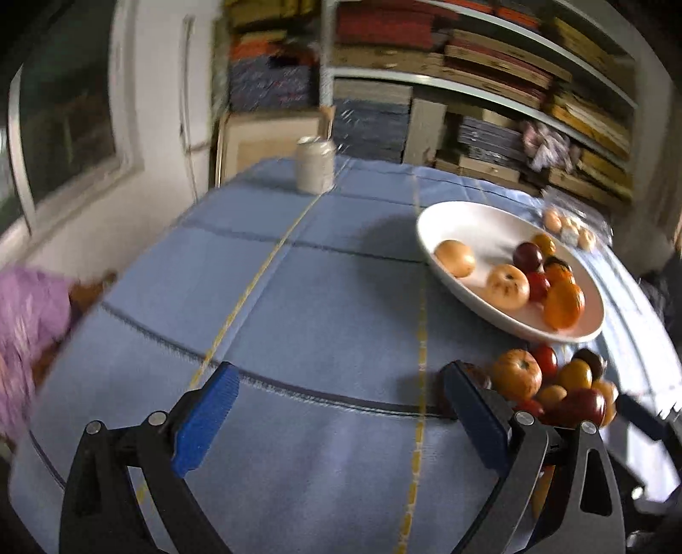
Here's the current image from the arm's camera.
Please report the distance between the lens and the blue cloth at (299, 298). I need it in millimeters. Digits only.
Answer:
230
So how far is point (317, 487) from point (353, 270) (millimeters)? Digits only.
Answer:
197
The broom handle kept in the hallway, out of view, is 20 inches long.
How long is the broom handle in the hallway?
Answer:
The broom handle is 20 inches long.
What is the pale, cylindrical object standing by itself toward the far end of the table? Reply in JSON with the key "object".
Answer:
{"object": "can"}
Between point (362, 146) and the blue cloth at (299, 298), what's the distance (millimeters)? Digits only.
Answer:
1254
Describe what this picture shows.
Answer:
A gripper reaches over a cloth-covered table with a bowl of fruit, a loose pile of more fruit and a can, with shelves of stacked flat boxes behind.
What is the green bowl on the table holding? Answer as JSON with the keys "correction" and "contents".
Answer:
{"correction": "The bowl is white, not green.", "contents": "round items that look like fruit"}
